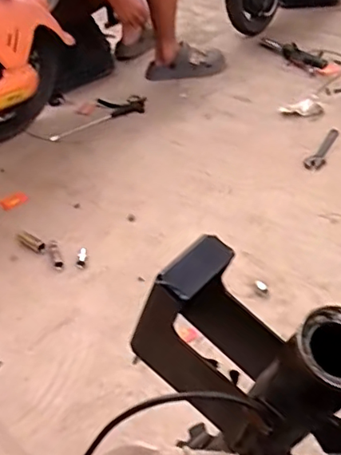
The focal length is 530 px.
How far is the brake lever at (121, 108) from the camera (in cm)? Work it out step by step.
Edges: (97, 103), (146, 98)
True span ≈ 16.1 cm
Span in the image = √((146 − 97)² + (103 − 98)²) = 49 px
Distance = focal length × true span ÷ span in the image = 530 × 16.1 ÷ 49 = 174.1 cm
